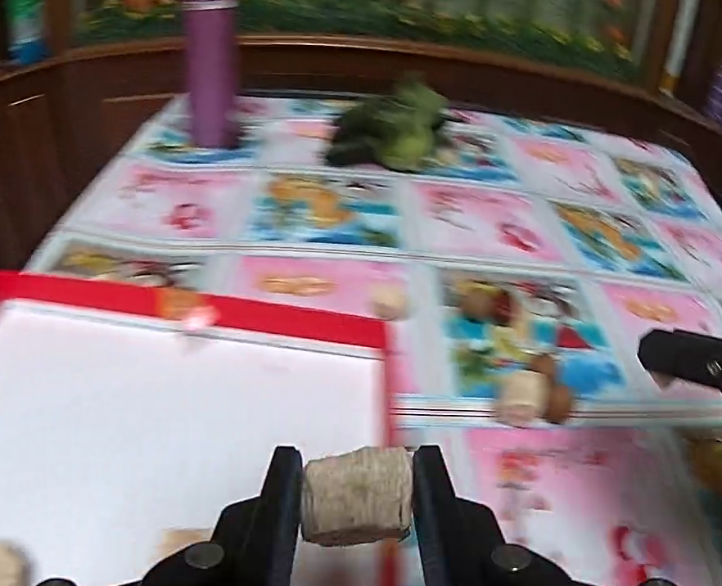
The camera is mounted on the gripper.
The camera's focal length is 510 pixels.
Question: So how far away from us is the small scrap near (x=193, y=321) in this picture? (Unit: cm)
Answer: 27.7 cm

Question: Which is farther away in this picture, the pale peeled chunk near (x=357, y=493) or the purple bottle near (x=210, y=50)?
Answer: the purple bottle

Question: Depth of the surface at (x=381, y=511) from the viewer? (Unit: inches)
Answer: 4.4 in

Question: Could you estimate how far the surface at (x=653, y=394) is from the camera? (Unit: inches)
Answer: 11.5 in

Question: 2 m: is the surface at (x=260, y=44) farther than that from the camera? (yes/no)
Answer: no

